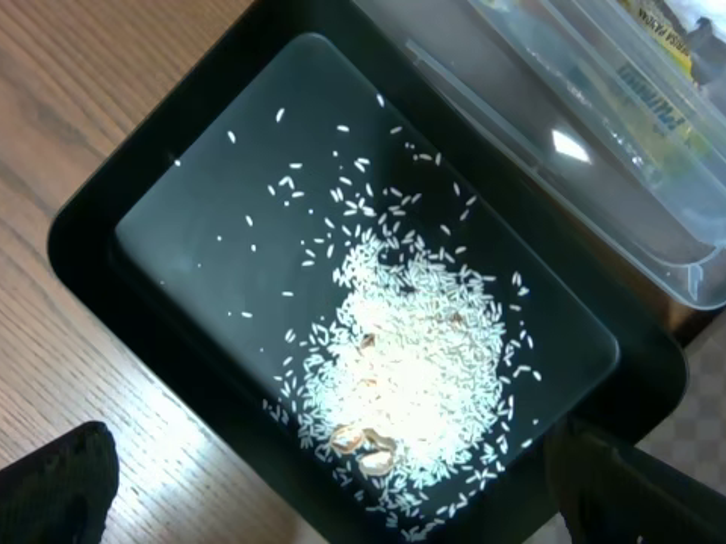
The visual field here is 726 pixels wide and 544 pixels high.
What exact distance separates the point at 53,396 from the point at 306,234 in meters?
0.175

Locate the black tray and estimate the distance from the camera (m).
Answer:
(85, 250), 0.245 m

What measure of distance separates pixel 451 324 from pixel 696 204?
138 millimetres

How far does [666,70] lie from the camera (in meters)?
0.169

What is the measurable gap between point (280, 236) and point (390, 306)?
0.231 feet

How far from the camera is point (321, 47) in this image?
0.256 m

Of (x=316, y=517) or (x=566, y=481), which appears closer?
(x=566, y=481)

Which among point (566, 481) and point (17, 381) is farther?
point (17, 381)

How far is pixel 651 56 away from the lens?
16.9 cm

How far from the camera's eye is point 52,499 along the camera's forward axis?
0.233 ft

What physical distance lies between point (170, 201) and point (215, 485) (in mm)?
165

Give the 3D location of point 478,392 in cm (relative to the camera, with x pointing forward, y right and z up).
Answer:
(27.5, 6.3, -6.6)

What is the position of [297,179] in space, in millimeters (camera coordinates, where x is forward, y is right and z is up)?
(262, -36, 50)

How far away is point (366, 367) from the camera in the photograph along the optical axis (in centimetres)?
26.7

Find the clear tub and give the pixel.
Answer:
[628,168]

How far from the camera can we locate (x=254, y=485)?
280 mm

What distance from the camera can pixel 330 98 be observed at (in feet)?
0.849

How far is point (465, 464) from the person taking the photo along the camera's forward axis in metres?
0.280

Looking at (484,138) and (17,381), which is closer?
(484,138)
